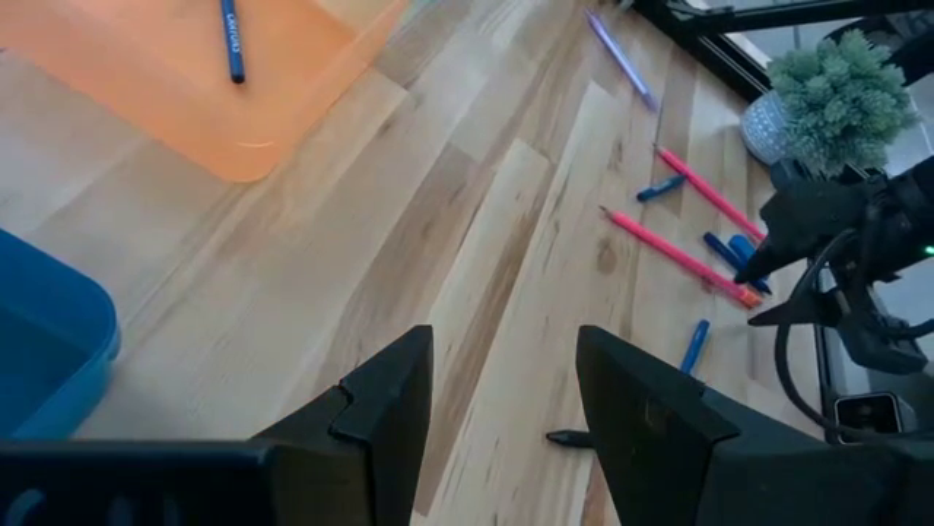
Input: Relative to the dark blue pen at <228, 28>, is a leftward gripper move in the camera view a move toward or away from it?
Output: toward
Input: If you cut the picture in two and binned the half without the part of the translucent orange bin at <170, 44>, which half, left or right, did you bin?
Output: right
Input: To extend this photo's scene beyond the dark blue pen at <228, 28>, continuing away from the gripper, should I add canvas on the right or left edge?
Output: left
